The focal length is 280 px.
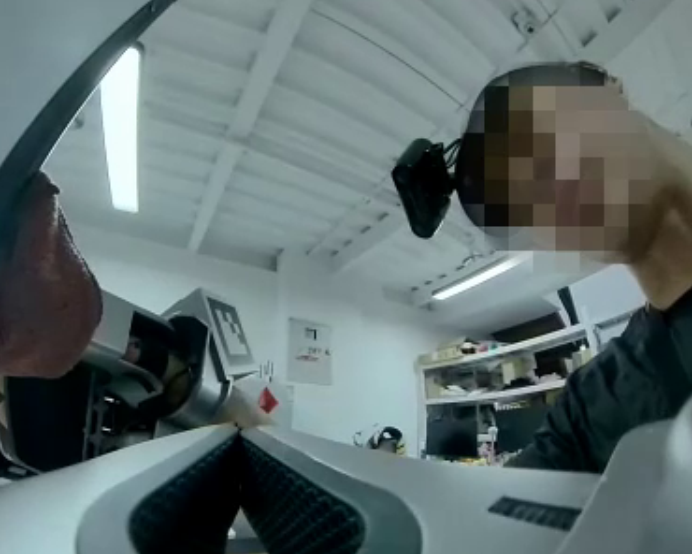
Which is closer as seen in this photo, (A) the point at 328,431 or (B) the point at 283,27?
(B) the point at 283,27

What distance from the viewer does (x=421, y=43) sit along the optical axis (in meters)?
1.241

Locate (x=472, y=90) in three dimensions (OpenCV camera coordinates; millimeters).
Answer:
(783, -1032, 1507)

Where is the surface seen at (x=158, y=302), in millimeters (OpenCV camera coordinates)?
(-1526, 215, 1964)

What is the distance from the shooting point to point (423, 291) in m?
4.061

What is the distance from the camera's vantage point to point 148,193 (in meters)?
1.825

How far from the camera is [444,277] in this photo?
3.816 m

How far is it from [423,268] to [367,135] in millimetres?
2114

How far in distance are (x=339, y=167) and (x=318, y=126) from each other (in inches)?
15.06

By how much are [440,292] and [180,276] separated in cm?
262.3

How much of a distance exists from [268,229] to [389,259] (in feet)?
4.665

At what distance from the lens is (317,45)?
3.863ft

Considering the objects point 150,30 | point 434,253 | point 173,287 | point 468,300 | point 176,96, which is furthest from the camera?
point 468,300

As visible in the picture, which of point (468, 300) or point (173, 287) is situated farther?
point (468, 300)

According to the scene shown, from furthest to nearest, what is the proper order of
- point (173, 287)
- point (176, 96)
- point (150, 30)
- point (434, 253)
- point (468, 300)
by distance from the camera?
point (468, 300) > point (434, 253) > point (173, 287) > point (176, 96) > point (150, 30)

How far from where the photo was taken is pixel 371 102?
1521 mm

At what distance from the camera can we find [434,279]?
12.673 feet

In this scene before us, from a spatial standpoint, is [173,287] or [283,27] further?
[173,287]

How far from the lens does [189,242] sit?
2238mm

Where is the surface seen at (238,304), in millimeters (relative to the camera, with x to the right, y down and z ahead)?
(-964, 252, 2435)

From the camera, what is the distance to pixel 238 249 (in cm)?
267.9

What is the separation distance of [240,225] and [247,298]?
0.694 m

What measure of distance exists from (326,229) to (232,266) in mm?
966
